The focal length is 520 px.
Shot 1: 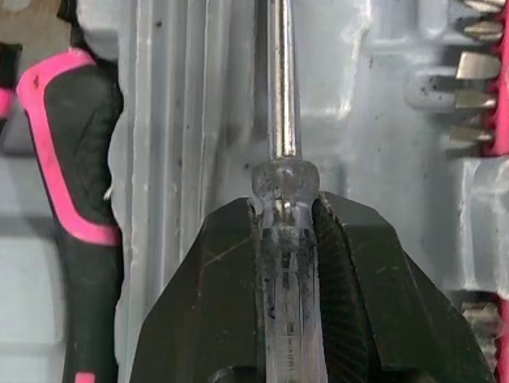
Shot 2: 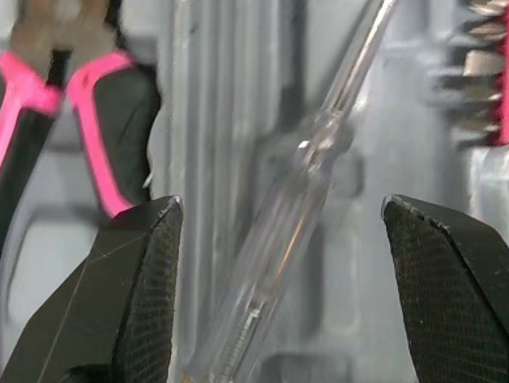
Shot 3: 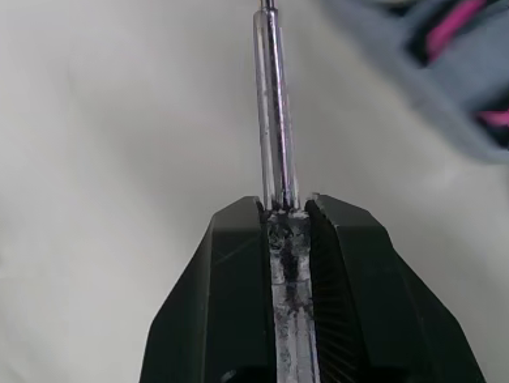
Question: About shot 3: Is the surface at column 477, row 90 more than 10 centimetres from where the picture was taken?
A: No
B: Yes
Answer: B

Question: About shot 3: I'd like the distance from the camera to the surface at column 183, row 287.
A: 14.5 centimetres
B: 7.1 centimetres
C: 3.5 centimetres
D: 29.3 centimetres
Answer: B

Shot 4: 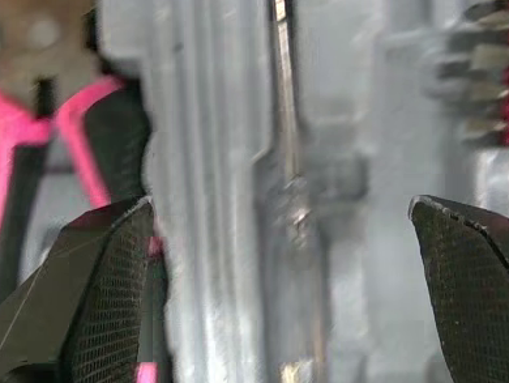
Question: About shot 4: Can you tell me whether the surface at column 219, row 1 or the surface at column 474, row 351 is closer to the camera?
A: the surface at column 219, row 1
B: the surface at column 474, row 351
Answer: B

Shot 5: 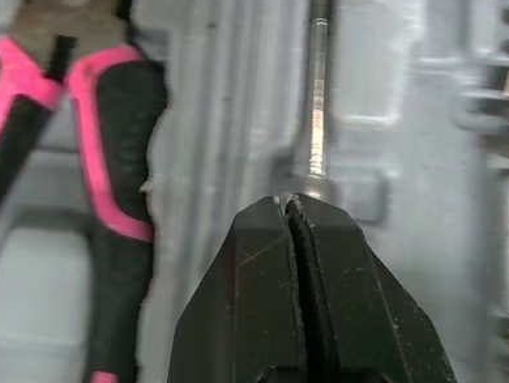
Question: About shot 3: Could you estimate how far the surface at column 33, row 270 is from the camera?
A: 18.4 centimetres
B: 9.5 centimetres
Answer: A

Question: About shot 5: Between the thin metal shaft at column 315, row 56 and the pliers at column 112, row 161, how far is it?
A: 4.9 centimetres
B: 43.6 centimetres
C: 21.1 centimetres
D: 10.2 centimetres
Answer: A

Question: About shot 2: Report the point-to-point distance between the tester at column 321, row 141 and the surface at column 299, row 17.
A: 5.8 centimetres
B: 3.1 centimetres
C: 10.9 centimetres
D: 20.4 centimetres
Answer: B

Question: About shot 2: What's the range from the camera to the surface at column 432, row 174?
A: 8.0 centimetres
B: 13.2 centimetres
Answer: B

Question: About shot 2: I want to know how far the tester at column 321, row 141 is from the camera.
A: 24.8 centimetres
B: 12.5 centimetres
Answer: B

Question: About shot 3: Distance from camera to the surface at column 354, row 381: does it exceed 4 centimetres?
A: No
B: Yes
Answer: B

